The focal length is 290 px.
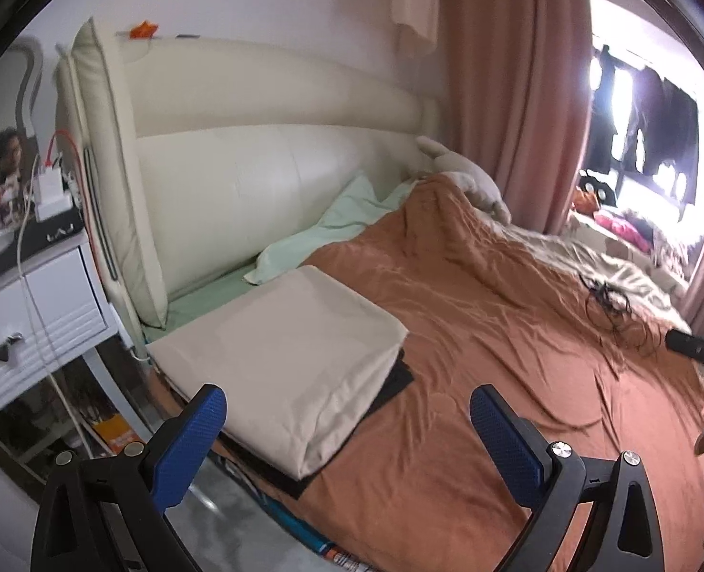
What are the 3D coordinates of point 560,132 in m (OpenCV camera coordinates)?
(1.159, -0.867, 1.173)

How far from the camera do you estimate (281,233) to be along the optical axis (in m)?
0.867

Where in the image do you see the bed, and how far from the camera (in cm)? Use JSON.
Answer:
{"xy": [463, 332], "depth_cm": 67.4}

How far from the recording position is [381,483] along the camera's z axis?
33.4 cm

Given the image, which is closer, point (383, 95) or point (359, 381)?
point (359, 381)

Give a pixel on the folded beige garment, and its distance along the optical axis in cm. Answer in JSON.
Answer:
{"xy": [286, 360], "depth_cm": 39.7}

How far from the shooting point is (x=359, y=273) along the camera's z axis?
2.549 feet

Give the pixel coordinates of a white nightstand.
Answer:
[34, 313]

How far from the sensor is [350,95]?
3.323 feet

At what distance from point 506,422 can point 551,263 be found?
44.12 inches

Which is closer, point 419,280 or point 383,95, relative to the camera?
point 419,280

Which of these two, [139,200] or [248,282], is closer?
[139,200]

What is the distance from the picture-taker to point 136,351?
534mm

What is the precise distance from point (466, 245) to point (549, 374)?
50.2 cm

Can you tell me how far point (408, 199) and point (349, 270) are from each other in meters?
0.446

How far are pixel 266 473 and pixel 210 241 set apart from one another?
1.833 feet

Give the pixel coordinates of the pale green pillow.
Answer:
[325, 236]

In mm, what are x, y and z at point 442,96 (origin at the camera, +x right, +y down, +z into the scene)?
(575, -1197, 1522)

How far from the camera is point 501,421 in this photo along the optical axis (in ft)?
0.292

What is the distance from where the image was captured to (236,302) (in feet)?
1.676

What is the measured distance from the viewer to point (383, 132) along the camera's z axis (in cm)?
127.8

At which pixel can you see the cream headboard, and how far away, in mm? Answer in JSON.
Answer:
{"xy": [248, 179], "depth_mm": 717}
